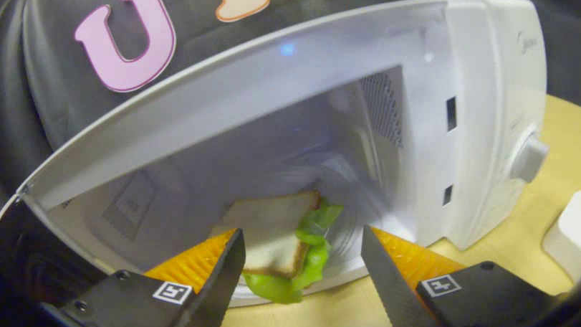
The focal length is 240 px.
[request] Can you tell how much farther the camera is from the point at column 127, row 20 than from the white microwave located at column 484, row 109? Give it in centimetres. Leave out the unit.
[reply] 22.9
[request] For this image, determine the depth of the point at column 307, row 305. Give it in centimetres. Leave out the unit.
[reply] 20.3
[request] Nearer to camera: the point at column 427, row 164, or the point at column 258, row 103?
[reply] point at column 258, row 103
[request] Give me the range from the camera to the point at column 280, row 66. Give it in centimetres. Leave out the unit.
[reply] 8.0
[request] I want to know how far the point at column 200, row 254 is from the camera. Give it in centimetres. Leave out the unit.
[reply] 10.6
[request] distance camera the point at column 155, row 31
Give it in centimetres. Leave out the unit.
[reply] 35.7
[request] Kindly provide the distance between the white microwave located at column 484, row 109 and the point at column 280, row 66. Give it in centimetres. Leave out the unit.
[reply] 11.5
